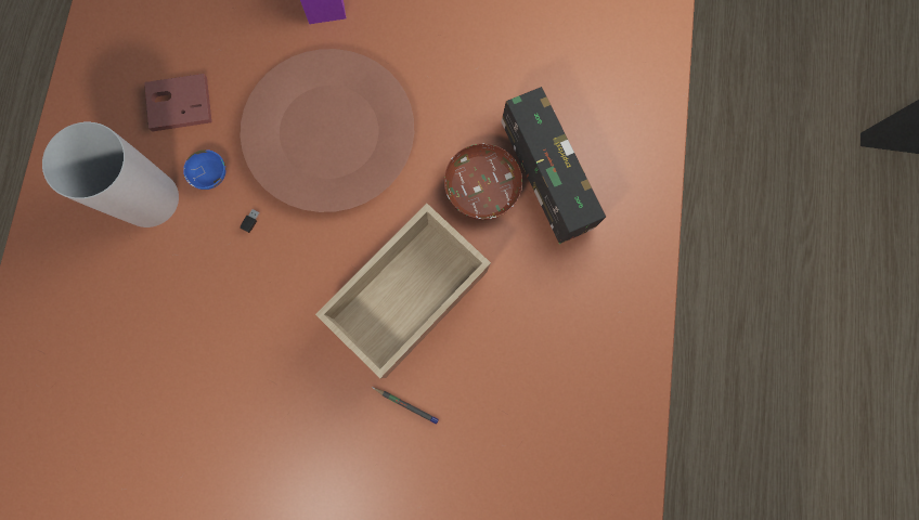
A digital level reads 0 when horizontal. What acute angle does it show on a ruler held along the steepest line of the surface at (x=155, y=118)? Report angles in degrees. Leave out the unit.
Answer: 0
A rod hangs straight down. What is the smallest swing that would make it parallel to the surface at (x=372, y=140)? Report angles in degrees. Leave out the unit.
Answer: 89
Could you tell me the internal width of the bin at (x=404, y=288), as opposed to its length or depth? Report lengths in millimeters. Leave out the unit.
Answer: 106
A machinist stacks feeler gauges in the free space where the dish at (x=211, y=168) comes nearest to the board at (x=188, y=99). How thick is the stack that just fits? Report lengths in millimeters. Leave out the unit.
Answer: 52
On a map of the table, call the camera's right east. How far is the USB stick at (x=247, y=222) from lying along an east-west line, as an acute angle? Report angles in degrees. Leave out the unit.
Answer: 63
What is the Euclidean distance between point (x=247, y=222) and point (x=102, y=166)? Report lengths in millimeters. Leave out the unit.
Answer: 209
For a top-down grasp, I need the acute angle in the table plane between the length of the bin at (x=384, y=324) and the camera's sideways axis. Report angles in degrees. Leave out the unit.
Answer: 46
